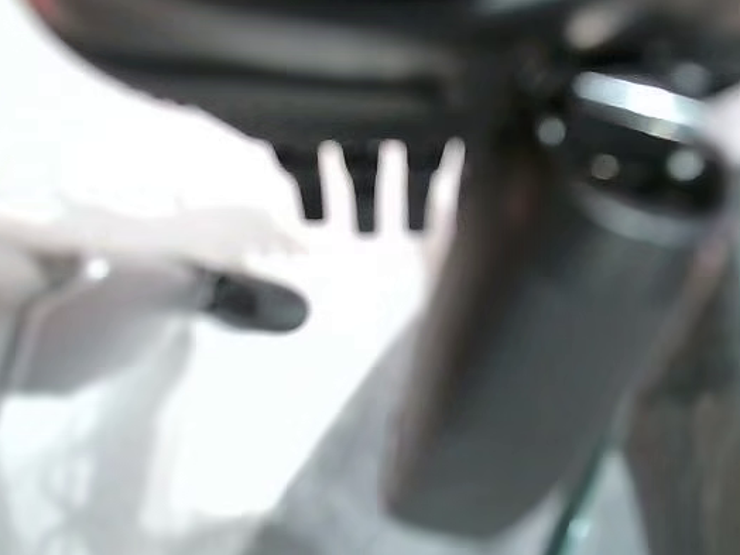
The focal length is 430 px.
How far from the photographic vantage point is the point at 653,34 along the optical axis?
0.152 ft

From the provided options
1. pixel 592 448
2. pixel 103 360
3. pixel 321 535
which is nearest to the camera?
pixel 592 448

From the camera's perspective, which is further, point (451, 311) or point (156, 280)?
point (156, 280)

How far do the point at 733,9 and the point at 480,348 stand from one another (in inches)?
2.11

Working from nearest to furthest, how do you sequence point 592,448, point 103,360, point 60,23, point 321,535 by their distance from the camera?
1. point 60,23
2. point 592,448
3. point 103,360
4. point 321,535

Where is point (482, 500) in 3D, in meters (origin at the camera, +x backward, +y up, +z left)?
(-0.096, -0.050, -0.025)

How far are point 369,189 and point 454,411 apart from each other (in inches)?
3.08

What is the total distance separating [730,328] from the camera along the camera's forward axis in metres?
0.197

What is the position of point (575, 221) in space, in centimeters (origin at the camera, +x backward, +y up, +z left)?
(-4.7, 0.6, -2.3)

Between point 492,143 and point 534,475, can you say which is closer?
point 492,143

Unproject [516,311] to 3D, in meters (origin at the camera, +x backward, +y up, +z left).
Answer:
(-0.061, -0.005, -0.021)

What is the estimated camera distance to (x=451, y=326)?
0.074m

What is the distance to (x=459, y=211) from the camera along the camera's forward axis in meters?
0.073

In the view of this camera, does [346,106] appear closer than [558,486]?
Yes

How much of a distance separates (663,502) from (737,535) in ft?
0.094

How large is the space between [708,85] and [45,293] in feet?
0.786

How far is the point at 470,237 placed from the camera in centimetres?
6.6

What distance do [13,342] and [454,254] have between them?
0.192 metres

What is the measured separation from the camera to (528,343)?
0.063 meters

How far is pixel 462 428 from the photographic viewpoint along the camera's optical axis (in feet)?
0.272

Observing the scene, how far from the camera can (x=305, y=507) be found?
16.22 inches

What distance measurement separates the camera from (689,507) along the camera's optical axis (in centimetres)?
18.3

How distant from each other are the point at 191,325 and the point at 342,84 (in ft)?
1.413
